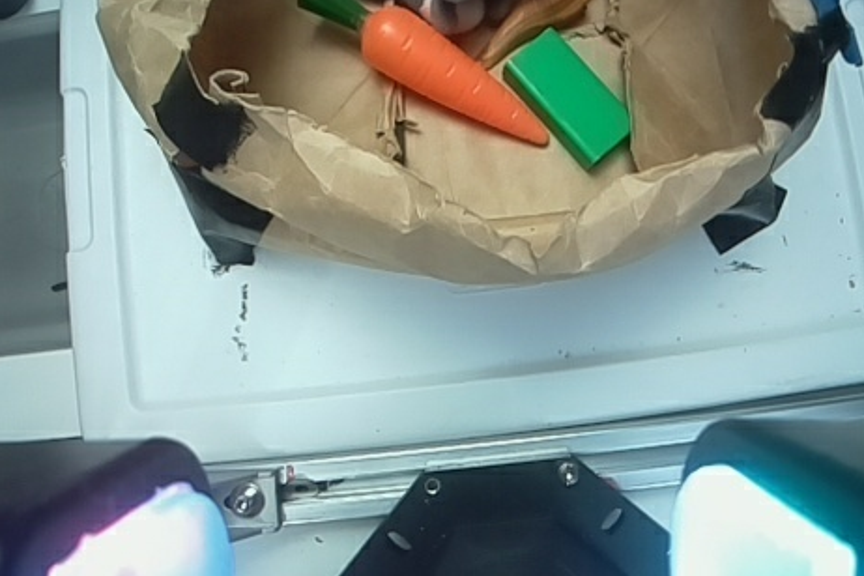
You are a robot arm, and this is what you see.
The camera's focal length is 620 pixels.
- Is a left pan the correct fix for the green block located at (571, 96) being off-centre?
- No
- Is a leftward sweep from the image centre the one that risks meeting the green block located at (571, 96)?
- No
